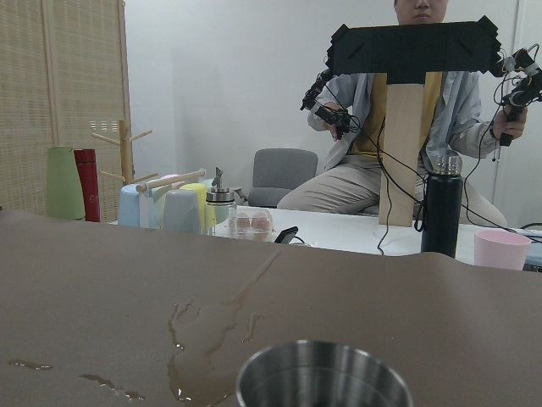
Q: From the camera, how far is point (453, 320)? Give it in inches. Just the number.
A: 15.1
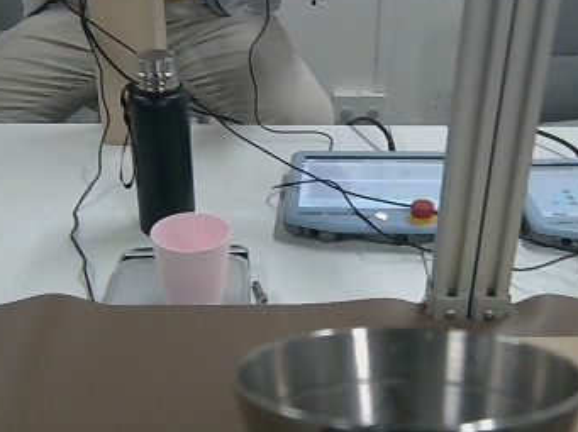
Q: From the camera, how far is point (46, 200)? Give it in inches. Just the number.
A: 43.0
